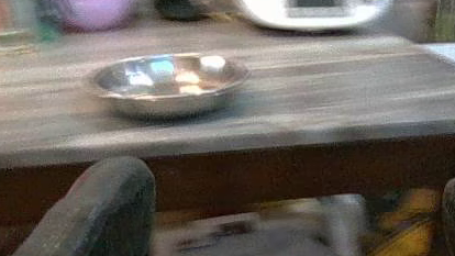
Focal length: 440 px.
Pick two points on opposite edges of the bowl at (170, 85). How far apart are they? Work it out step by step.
Real size ≈ 13.6 cm
Endpoints: (90, 89), (242, 83)
Size in the image = sqrt((242 - 90)^2 + (89 - 83)^2) = 152 px
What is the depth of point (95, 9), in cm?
76.2
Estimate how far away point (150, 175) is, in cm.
9.7
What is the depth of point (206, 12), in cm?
89.9
